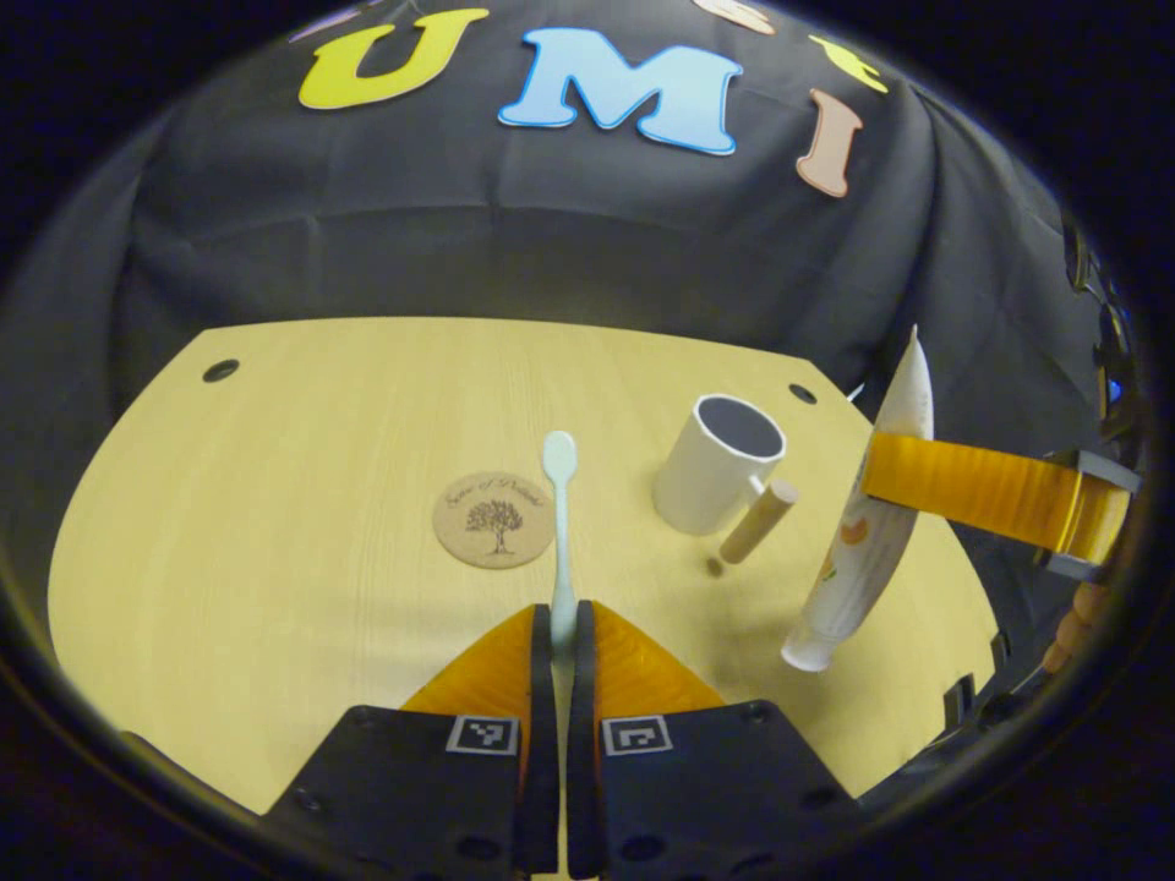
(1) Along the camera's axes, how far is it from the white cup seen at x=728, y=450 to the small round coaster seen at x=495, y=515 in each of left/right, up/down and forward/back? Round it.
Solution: 17 cm left; 6 cm down; 4 cm forward
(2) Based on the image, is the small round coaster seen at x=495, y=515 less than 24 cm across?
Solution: yes
